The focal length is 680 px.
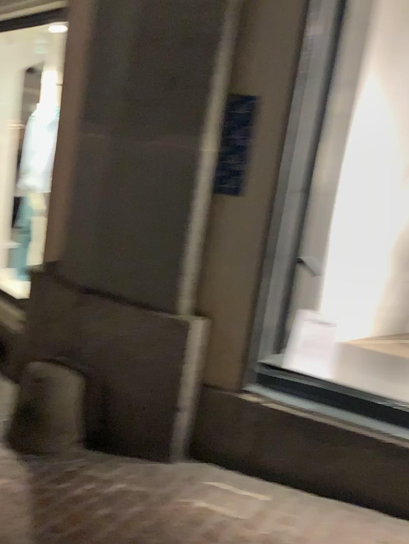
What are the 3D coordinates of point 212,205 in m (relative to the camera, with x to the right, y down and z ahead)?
(0.04, -0.31, 3.19)

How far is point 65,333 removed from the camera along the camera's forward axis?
3.50m

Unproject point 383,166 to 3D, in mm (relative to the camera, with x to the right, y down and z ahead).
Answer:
(1183, -699, 4605)

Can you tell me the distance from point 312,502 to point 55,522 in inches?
44.4

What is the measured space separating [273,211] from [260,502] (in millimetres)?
1299

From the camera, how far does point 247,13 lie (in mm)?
3064

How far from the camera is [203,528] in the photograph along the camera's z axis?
263 centimetres

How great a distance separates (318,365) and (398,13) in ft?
7.33

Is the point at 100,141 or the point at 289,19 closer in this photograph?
the point at 289,19

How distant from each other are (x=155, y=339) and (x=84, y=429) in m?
0.56

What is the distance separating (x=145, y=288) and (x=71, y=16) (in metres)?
1.41

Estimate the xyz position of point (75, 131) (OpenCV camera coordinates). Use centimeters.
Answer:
(-64, -69, 333)

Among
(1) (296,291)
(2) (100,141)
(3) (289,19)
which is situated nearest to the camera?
(3) (289,19)

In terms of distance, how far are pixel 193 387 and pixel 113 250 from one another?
77cm

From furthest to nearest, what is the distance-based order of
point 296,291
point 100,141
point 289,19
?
point 296,291 > point 100,141 > point 289,19

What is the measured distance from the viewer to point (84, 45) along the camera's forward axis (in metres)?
3.32

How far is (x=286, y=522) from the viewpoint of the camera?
2739 mm

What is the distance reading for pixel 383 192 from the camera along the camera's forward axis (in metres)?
4.64

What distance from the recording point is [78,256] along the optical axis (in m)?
3.41

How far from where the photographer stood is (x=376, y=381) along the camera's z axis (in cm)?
333

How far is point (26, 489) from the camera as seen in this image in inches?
110

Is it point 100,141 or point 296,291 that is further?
point 296,291
